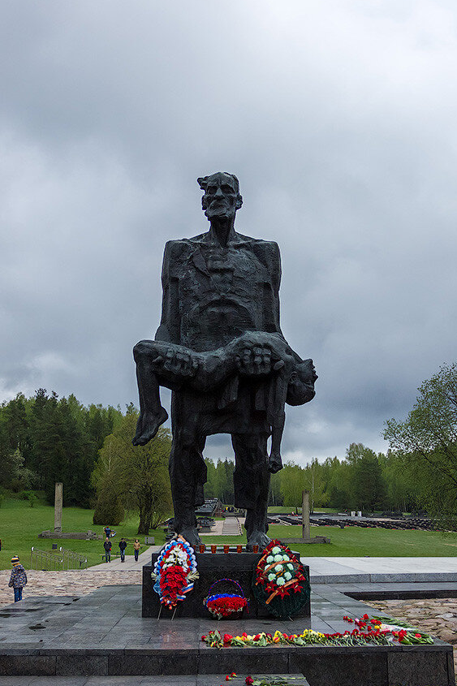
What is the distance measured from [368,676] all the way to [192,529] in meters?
2.99

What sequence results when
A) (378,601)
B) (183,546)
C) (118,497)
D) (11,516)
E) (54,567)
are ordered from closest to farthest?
1. (183,546)
2. (378,601)
3. (54,567)
4. (118,497)
5. (11,516)

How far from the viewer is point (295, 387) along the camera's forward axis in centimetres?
743

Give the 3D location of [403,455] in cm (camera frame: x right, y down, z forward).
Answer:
(809, 519, 2767)

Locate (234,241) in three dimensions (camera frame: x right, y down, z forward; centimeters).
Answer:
(8, -135, 795)

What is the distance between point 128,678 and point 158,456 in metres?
33.9

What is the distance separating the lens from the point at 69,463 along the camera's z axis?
6479 cm

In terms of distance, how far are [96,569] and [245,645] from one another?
1616cm

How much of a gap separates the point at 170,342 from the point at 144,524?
32217mm

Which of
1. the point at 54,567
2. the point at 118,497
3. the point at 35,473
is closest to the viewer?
the point at 54,567

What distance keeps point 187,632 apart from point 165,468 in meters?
32.9

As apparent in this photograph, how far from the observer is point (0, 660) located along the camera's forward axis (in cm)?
474

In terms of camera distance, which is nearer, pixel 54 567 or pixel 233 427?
pixel 233 427

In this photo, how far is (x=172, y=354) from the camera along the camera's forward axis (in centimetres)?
690

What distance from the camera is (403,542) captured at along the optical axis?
94.9 feet

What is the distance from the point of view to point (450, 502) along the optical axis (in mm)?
26360

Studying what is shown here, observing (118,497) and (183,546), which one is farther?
(118,497)

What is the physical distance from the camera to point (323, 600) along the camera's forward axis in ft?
24.5

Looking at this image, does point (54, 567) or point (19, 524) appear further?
point (19, 524)

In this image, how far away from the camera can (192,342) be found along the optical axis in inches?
296

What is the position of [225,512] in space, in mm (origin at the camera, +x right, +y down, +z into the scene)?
(-430, 22220, 77990)

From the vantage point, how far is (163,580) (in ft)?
20.4

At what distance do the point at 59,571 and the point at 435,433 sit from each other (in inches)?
676
